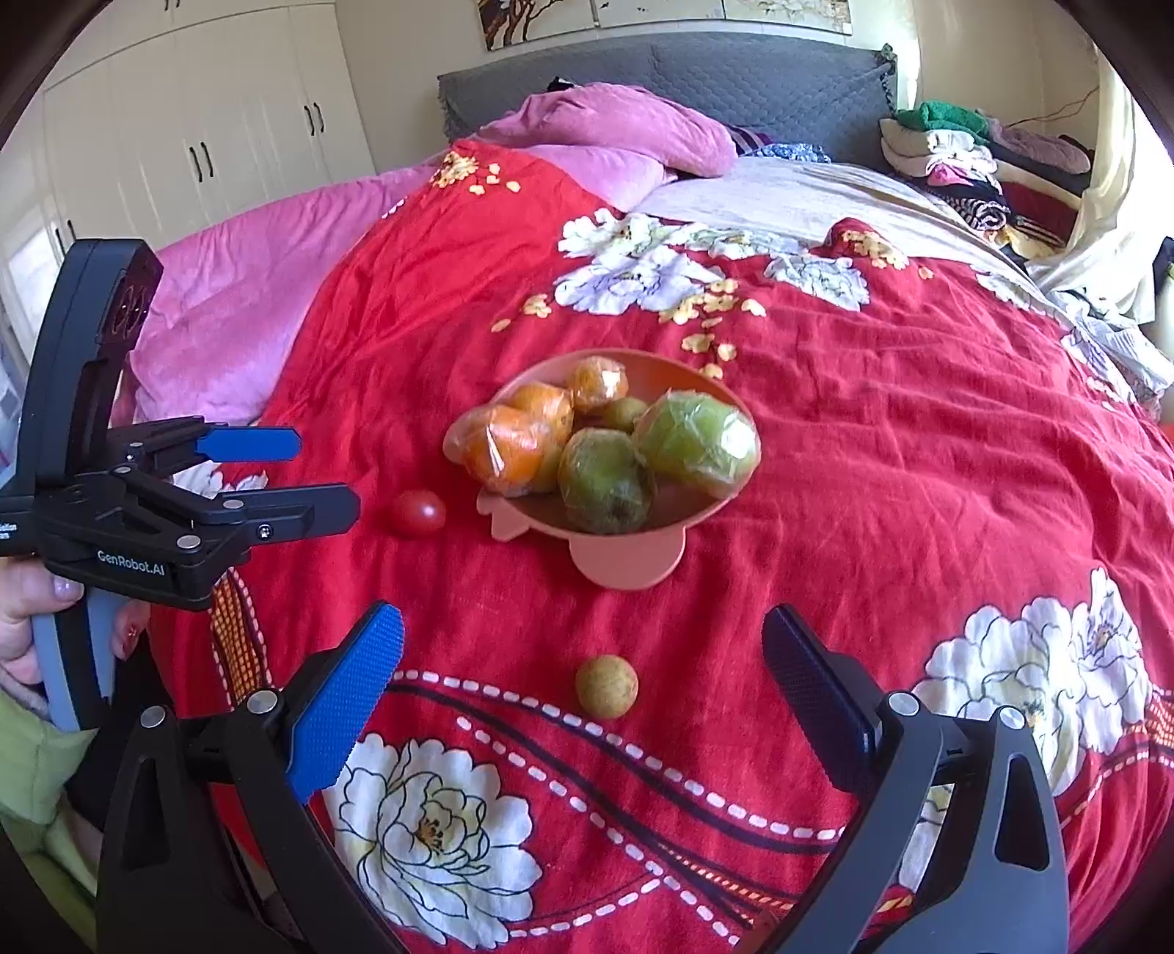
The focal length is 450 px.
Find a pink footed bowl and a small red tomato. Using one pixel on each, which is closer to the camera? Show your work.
Pink footed bowl: at (661, 368), depth ~ 26.5 cm
Small red tomato: at (419, 512), depth ~ 21.5 cm
Depths: 21.5 < 26.5
Closer: small red tomato
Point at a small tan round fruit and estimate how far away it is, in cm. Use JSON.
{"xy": [606, 685], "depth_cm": 14.6}
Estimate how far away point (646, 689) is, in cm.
15.5
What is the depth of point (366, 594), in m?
0.204
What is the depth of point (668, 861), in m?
0.106
